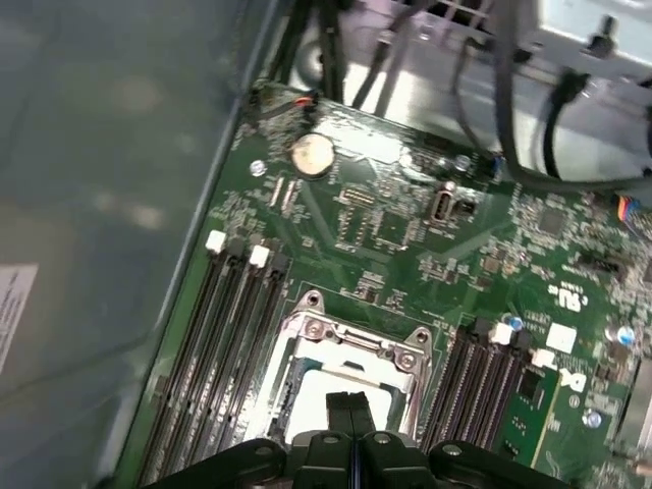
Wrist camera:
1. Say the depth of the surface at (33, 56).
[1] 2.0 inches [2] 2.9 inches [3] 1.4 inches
2
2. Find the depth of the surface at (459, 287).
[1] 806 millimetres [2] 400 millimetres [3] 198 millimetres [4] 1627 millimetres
3
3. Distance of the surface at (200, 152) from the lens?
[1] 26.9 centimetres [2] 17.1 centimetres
2
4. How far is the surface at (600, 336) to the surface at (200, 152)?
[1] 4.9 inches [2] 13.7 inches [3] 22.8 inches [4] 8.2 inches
4
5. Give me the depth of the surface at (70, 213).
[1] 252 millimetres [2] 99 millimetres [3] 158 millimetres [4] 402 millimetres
2
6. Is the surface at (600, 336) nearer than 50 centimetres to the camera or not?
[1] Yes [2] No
1
